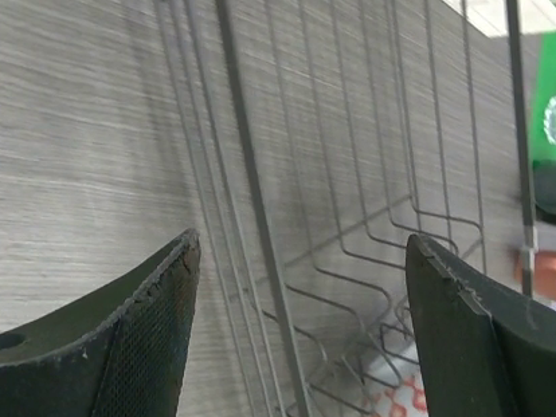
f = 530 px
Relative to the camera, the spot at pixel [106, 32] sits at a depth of 291 mm.
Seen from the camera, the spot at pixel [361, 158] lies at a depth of 442 mm.
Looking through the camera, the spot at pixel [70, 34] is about 279 mm away.
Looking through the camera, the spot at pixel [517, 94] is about 383 mm away.
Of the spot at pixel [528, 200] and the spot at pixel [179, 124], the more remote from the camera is the spot at pixel [528, 200].
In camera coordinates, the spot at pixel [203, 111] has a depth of 337 mm.
